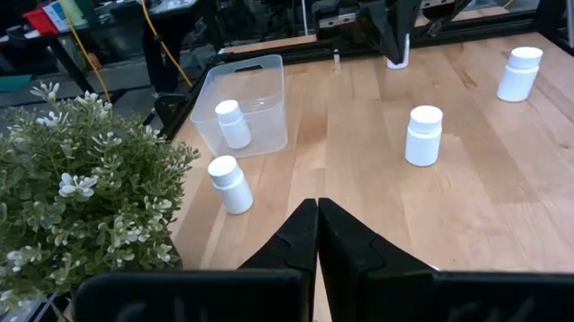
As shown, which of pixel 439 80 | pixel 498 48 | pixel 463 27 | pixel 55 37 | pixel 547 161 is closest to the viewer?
pixel 547 161

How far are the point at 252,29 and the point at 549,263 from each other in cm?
309.4

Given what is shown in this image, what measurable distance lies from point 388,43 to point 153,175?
0.29 metres

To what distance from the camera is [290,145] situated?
1.546ft

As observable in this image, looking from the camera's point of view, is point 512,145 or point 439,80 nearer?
point 512,145

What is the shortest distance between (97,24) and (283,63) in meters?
1.94

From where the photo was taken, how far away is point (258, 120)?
42.4 centimetres

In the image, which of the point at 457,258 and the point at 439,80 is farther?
the point at 439,80

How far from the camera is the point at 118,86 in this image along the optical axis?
2.96 m

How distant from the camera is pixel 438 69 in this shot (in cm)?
55.6

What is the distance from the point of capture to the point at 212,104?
0.50 meters

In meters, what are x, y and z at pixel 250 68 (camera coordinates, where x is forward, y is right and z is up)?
(0.577, -0.072, 0.181)

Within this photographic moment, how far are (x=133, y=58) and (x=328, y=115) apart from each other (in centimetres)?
323.1

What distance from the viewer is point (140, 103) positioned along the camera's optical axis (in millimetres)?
2648

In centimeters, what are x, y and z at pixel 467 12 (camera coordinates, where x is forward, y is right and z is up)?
(70.8, 43.7, 36.1)

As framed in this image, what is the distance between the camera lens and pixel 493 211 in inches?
12.25

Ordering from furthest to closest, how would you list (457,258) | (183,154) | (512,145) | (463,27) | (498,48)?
(463,27)
(498,48)
(512,145)
(457,258)
(183,154)

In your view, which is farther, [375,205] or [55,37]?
[55,37]

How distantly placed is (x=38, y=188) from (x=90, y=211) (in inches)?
1.41

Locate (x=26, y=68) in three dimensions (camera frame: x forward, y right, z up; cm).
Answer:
(316.8, -280.4, 99.8)

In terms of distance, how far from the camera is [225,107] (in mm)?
435

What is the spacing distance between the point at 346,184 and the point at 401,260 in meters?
0.33

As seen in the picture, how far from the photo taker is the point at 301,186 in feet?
1.30
